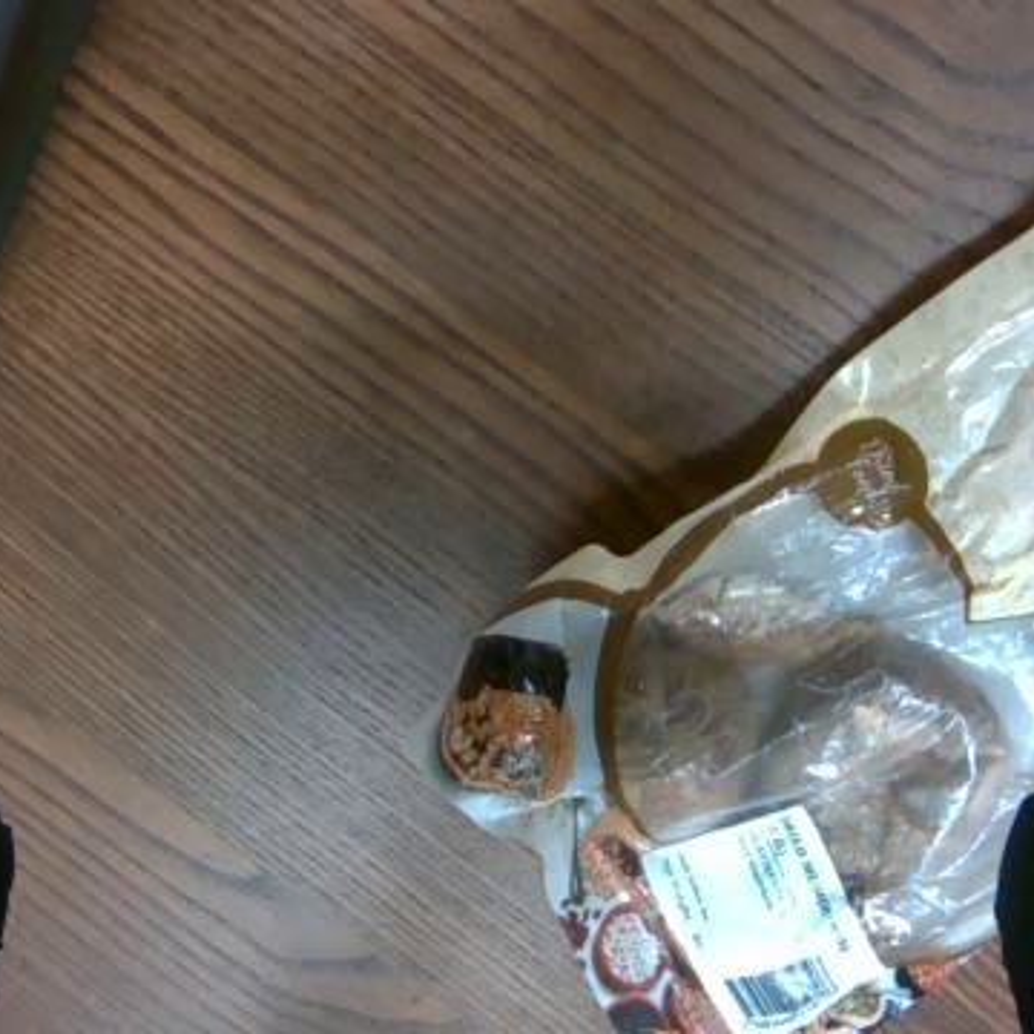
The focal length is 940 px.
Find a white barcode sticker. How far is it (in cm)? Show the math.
Position in the image: (756, 909)
Endpoints: (691, 957), (840, 882)
Span in the image = √((840 − 691)² + (957 − 882)²) = 167 px
Actual span ≈ 3.8 cm
Distance from the camera = focal length × actual span / span in the image = 940 × 3.8 / 167 = 21.4 cm
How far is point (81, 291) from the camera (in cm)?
24.1
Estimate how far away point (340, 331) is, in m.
0.229
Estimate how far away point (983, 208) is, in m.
0.196
